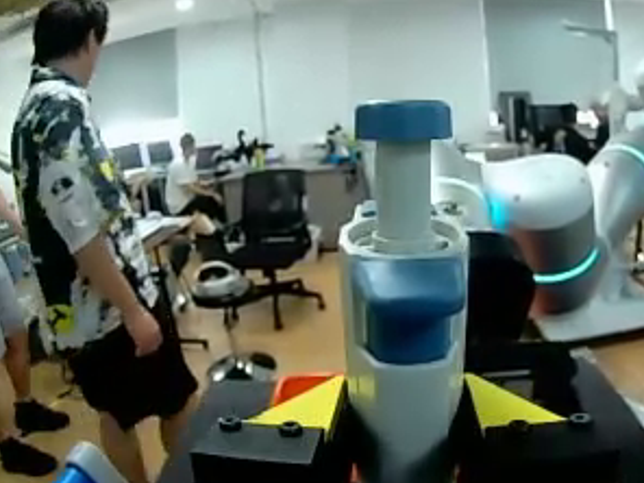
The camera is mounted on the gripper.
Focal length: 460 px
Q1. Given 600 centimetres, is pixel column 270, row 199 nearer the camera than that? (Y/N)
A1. Y

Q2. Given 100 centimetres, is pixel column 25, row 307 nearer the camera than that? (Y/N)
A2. N

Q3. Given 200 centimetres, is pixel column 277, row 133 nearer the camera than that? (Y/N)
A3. N

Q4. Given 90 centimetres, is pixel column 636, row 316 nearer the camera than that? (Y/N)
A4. N

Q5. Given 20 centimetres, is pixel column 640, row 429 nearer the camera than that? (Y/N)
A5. N

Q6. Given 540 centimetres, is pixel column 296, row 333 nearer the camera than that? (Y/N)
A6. Y

